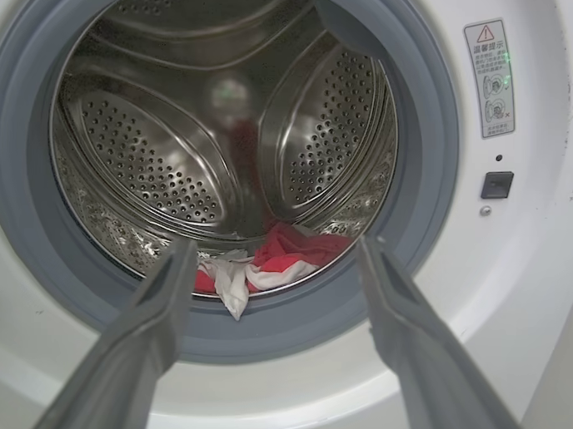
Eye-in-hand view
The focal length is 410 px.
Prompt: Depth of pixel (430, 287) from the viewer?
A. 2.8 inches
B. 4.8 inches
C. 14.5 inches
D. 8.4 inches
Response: C

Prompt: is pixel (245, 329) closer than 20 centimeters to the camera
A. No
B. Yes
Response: A

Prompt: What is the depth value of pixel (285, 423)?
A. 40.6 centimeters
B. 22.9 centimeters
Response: A

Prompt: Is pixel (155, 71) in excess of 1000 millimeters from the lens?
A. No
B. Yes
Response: A

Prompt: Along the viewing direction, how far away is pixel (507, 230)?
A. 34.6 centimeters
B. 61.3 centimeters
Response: A

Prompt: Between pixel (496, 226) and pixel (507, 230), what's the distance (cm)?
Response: 1.0 centimeters.

